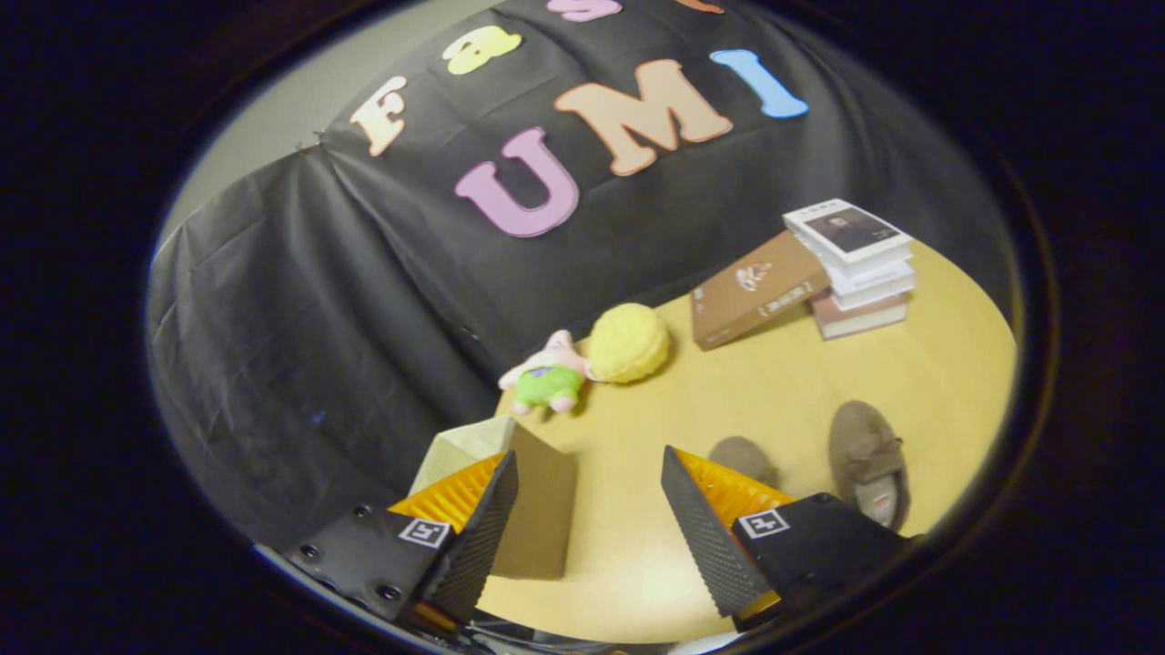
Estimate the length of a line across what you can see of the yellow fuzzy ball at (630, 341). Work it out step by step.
Physical size ≈ 14.8 cm
Opposite edges: (588, 355), (665, 330)
Apparent size = √((665 - 588)² + (355 - 330)²) = 81 px
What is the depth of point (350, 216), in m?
0.671
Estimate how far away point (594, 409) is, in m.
0.546
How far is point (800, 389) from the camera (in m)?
0.339
